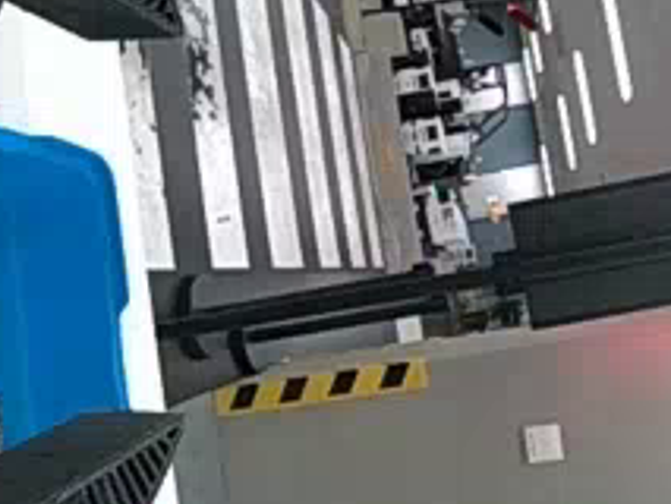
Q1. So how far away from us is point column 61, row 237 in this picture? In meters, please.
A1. 0.550 meters

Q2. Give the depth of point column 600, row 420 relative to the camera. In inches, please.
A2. 90.8 inches

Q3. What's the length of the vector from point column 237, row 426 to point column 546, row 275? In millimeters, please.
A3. 1417 millimeters

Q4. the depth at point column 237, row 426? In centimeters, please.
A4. 260.8 centimeters

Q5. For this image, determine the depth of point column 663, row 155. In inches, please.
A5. 221.2 inches

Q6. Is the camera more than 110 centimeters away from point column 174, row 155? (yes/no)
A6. yes

